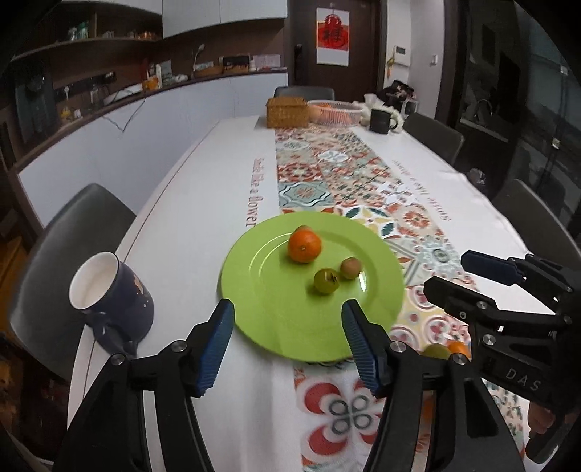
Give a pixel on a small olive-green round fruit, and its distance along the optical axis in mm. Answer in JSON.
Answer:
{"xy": [326, 280], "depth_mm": 236}

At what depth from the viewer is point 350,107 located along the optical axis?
0.87m

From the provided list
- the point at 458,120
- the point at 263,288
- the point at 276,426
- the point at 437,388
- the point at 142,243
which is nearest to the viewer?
the point at 437,388

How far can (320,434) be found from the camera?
145mm

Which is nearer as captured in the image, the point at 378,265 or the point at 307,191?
the point at 378,265

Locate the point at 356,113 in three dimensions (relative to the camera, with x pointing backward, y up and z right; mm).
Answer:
(-765, 544, 281)

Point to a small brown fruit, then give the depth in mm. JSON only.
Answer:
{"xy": [350, 268], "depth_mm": 252}

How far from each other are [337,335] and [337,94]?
2405 mm

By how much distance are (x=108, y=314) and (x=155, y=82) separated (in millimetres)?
1694

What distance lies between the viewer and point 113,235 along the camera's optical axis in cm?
34.2

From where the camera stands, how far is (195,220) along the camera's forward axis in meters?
0.36

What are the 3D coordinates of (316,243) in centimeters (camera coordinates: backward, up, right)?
(-26.6, 0.5, 3.4)

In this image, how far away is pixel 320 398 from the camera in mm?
171

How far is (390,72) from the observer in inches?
59.70

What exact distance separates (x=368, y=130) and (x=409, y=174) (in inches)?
15.89

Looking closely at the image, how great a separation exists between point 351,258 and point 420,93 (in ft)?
7.16

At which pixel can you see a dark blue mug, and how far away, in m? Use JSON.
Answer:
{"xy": [113, 291], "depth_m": 0.161}

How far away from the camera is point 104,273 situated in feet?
0.60

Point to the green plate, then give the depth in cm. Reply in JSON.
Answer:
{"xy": [261, 312], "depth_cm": 22.6}

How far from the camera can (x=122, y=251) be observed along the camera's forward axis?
12.06 inches

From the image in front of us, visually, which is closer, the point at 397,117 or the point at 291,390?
the point at 291,390
